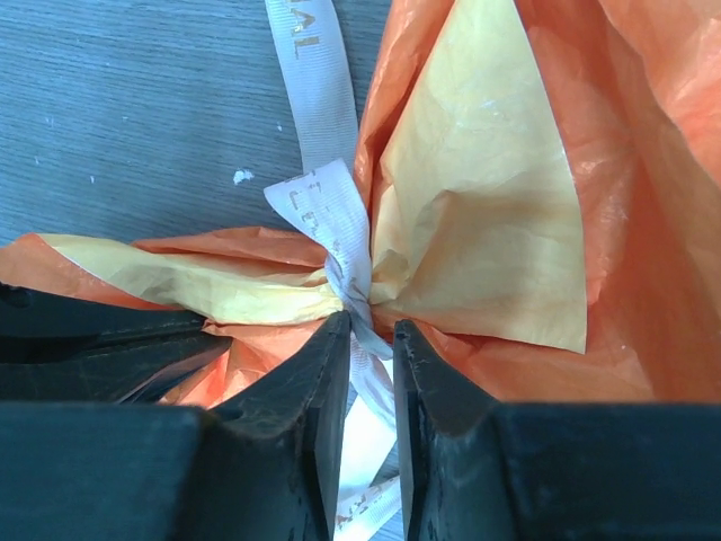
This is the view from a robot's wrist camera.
1. Who's closer to the camera, the point at (44, 122) or the point at (149, 398)? Reply in plain English.
The point at (149, 398).
2. Ranking the point at (282, 116) and the point at (427, 55) by distance from the camera, which comes out farther? Reply in plain English.
The point at (282, 116) is more distant.
3. So how far away from us is the point at (220, 192) in this picture? (in mm) Reply in plain English.
Estimated at 215 mm.
4. distance from camera to the point at (150, 225)? (in mm) Reply in plain English.
It's about 233 mm away.
5. From this vantage point, how far off is the point at (267, 44)? (in mm) Reply in plain English.
Somewhere near 191 mm.
6. How far would I have to move to get from the point at (150, 225) to the point at (44, 122) in a straight line? (in mm) Reply in plain English.
Roughly 73 mm in a straight line.
7. Based on this photo, what's the distance between the point at (149, 398) and the point at (282, 116)? (in mm) Reply in plain English.
116 mm
